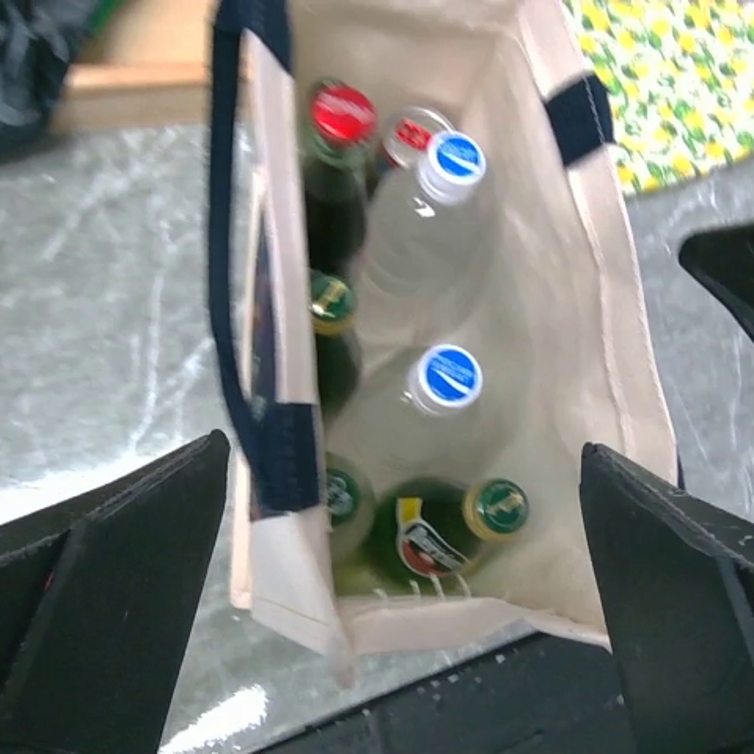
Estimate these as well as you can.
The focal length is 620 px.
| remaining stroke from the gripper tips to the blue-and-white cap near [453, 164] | 20.2 centimetres |
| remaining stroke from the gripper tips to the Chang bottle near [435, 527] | 6.4 centimetres |
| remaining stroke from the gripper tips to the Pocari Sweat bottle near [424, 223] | 20.2 centimetres |
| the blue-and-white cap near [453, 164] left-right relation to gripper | Right |
